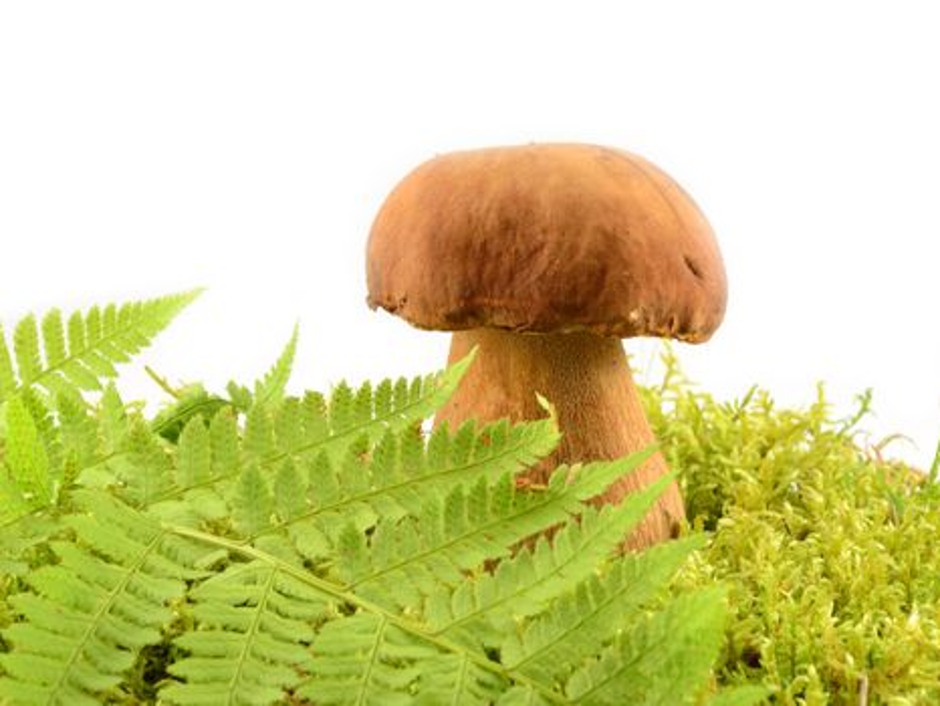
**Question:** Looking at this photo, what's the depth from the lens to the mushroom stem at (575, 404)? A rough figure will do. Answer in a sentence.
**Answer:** Its depth is about 513 mm.

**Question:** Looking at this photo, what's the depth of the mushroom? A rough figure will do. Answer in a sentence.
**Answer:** Its depth is about 454 mm.

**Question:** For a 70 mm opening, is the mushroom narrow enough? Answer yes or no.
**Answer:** no

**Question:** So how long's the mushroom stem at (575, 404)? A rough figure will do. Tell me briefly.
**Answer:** close to 84 mm

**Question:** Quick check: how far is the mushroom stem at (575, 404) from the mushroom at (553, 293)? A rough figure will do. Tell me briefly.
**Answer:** About 66 mm.

